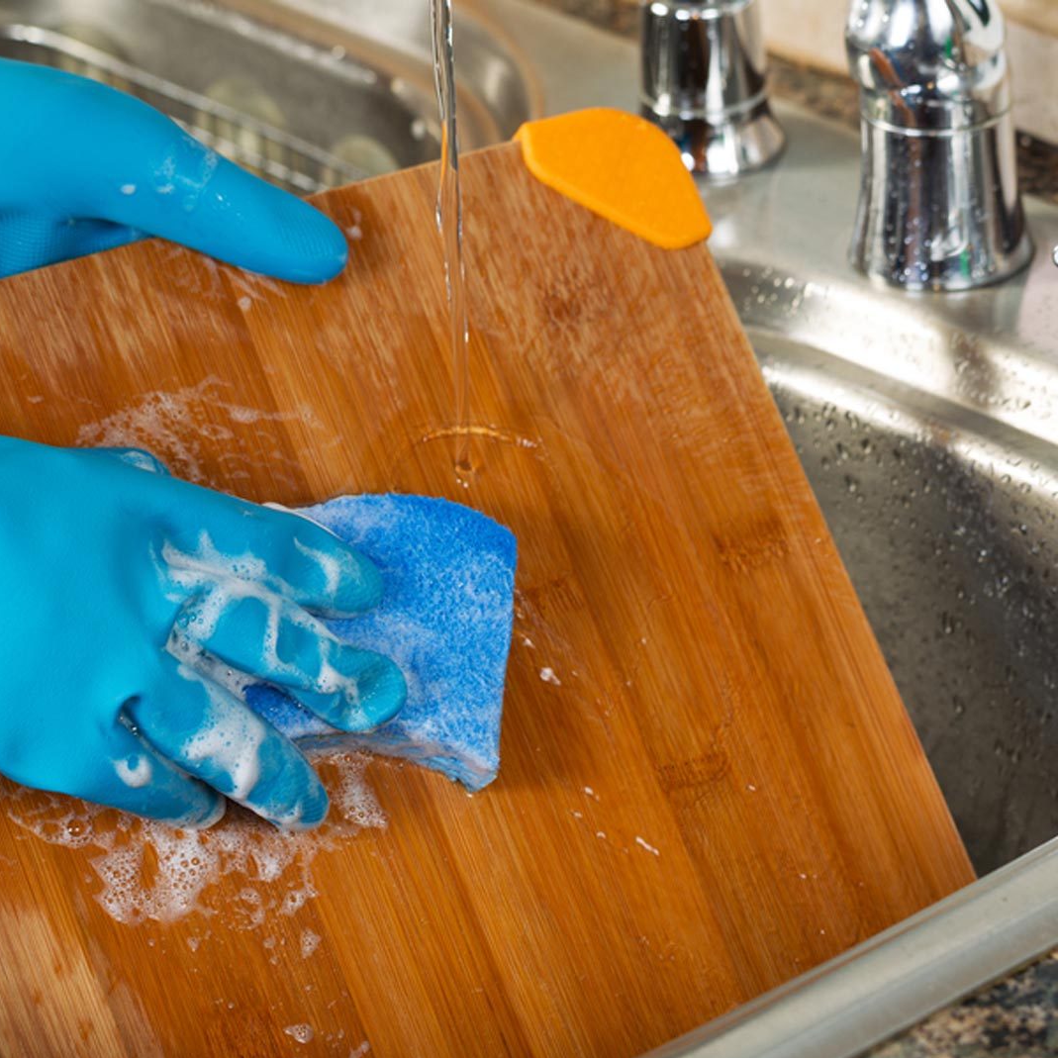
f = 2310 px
Please compute the straight-line distance between the orange rubber corner grip near (x=619, y=173) and the blue sponge near (x=423, y=633). Reply in plain English. I get 6.6 inches.
What distance separates the blue sponge from the camera? Reply in plain English. Close to 24.6 inches.
What's the z-distance of the orange rubber corner grip near (x=619, y=173) from the camera? Reply in plain English. About 27.6 inches.
What is the direct line distance between point (x=327, y=885) and point (x=347, y=298)? Reply in plain English. Approximately 6.8 inches.
Depth of point (x=163, y=776) from the viewer? Reply in plain English. It's 23.1 inches away.
What's the distance from my viewpoint to point (x=327, y=885)? Reply in plain English. About 24.4 inches from the camera.
What distance separates point (x=974, y=427) from the camera? Reply in plain English. The depth is 29.4 inches.
